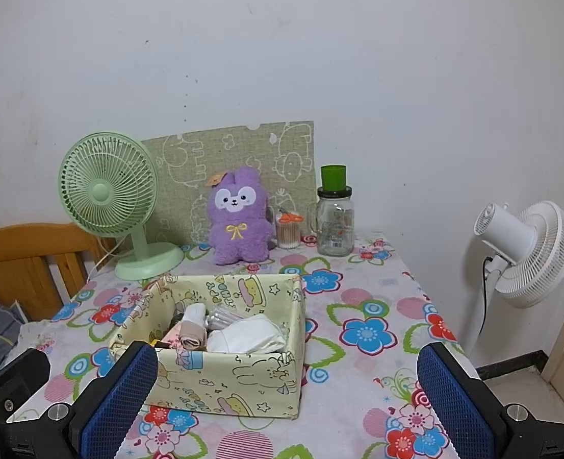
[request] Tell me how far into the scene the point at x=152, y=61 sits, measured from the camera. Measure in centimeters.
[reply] 64.1 cm or so.
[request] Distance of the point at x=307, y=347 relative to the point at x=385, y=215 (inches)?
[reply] I get 19.0 in.
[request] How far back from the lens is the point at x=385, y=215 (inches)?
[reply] Approximately 30.5 in.
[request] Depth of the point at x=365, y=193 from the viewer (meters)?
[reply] Close to 0.756 m.
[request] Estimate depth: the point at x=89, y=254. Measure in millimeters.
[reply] Depth: 797 mm.
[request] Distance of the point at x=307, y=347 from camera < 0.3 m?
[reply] no
